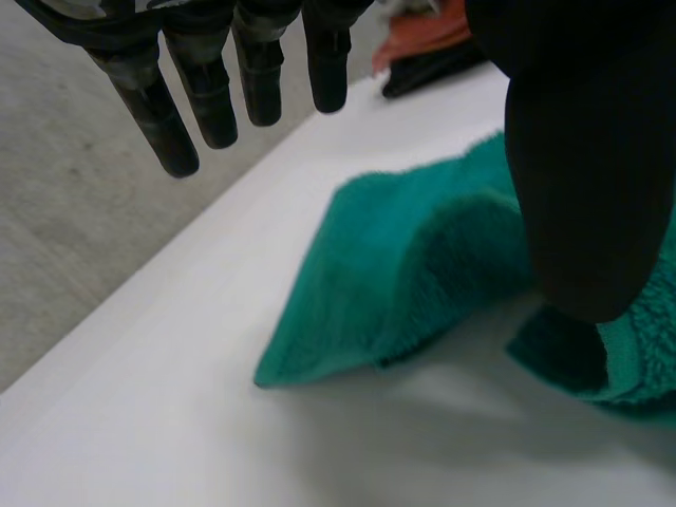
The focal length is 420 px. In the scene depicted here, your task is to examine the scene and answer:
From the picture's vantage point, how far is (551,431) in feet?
0.47

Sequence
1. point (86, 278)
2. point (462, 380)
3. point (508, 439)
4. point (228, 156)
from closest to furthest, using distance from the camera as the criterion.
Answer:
point (508, 439), point (462, 380), point (86, 278), point (228, 156)

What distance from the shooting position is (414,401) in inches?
7.01

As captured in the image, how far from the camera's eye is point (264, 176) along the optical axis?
635 millimetres

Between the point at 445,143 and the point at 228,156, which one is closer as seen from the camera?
the point at 445,143

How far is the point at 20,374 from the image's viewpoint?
494mm

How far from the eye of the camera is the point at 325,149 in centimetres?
57.7

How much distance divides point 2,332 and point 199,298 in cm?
28.9

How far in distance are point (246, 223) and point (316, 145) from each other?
0.652 ft

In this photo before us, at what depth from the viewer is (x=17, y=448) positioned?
33.5 cm

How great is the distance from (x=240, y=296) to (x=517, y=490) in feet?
0.84

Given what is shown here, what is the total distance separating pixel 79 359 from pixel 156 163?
314mm

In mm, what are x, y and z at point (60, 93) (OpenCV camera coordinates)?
(-360, -212, 532)

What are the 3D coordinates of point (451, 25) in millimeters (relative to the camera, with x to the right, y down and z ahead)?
(129, -265, 472)

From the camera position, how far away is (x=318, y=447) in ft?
0.61

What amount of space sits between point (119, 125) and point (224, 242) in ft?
0.88

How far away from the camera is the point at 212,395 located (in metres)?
0.25

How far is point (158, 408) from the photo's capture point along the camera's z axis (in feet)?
0.90

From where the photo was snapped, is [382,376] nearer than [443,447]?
No

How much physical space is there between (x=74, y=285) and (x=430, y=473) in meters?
0.54

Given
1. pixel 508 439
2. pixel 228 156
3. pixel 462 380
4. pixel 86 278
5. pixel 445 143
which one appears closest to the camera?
pixel 508 439

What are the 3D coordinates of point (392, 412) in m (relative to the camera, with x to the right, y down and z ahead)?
(0.023, 0.068, 0.180)

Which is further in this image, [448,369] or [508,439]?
[448,369]
